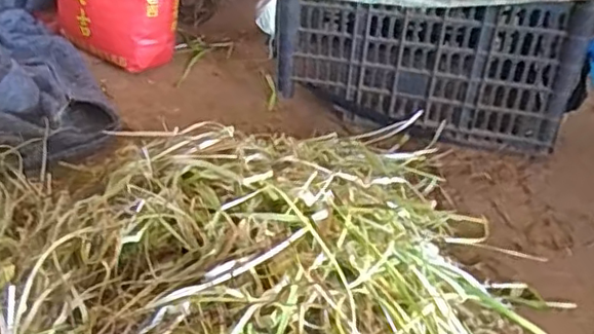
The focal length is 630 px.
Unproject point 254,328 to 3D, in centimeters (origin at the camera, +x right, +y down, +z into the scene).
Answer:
(-4.1, 14.7, 59.4)

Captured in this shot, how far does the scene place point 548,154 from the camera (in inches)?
46.12

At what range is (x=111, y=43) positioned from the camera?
1.294m

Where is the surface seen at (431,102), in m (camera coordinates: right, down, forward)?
(0.234, -0.119, 1.173)

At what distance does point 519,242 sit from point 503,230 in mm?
29

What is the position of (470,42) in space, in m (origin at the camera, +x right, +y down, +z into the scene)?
(0.282, -0.209, 1.093)

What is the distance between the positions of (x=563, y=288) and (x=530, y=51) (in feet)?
1.263

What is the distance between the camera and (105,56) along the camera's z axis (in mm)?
1315

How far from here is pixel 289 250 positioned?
0.625 metres

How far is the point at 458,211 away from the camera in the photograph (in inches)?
41.29

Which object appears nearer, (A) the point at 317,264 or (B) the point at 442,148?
(A) the point at 317,264

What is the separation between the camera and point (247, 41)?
1446 mm

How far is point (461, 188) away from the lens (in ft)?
3.600

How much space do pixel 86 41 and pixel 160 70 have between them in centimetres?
17.6

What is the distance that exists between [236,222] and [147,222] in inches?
4.11

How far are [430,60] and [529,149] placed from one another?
23.5 cm

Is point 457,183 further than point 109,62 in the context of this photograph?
No

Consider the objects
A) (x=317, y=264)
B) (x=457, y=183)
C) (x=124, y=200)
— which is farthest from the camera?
(x=457, y=183)

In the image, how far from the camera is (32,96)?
44.22 inches

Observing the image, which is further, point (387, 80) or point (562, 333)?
point (387, 80)

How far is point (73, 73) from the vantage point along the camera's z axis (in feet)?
4.098

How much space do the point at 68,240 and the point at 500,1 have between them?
761 millimetres

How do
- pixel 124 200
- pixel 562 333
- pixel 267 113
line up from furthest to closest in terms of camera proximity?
pixel 267 113 → pixel 562 333 → pixel 124 200
